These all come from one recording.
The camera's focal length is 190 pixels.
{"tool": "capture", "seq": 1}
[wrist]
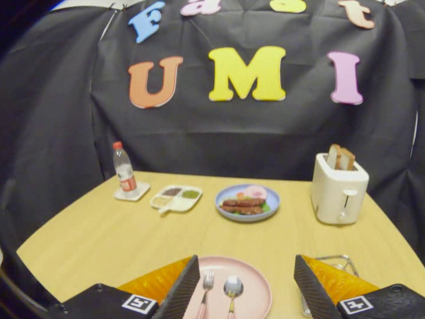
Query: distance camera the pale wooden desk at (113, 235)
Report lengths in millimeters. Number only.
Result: 441
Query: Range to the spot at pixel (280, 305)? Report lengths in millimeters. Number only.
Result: 208
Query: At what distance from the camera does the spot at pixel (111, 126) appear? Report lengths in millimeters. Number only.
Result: 987
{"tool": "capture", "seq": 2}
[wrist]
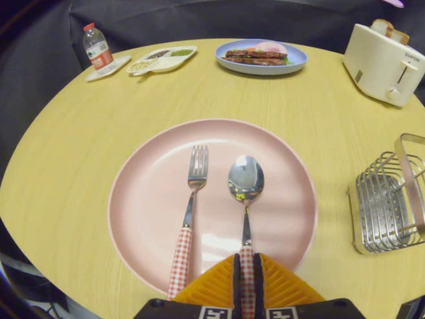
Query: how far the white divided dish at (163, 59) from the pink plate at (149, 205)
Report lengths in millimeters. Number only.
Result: 398
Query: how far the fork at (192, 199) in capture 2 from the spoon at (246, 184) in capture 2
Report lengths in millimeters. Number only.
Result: 53
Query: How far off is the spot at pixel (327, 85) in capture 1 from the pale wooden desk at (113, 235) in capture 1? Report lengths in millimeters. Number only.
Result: 1012
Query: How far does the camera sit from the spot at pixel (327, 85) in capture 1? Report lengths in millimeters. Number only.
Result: 674
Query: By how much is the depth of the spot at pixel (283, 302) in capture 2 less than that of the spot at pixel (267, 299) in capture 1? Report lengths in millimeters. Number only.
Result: 158
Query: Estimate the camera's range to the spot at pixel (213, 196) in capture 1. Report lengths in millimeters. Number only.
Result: 669
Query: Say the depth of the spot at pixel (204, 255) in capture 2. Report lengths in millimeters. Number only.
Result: 147
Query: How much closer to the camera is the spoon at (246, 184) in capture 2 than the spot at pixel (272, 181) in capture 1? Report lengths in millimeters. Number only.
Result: 582
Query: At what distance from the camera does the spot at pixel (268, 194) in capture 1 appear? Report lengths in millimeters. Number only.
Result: 603
